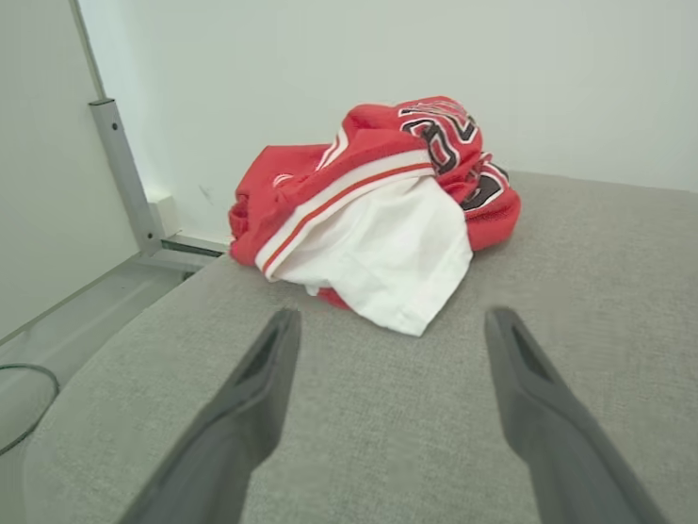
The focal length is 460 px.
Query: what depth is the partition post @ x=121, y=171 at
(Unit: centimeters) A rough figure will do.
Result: roughly 92 cm
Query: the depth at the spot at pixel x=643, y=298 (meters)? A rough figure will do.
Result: roughly 0.27 m
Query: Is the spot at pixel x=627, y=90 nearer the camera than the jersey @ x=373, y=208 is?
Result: nope
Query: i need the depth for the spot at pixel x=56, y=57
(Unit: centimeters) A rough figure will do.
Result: roughly 81 cm
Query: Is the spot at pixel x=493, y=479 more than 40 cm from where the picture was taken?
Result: nope
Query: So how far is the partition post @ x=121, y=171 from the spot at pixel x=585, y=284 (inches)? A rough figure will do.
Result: roughly 35 in
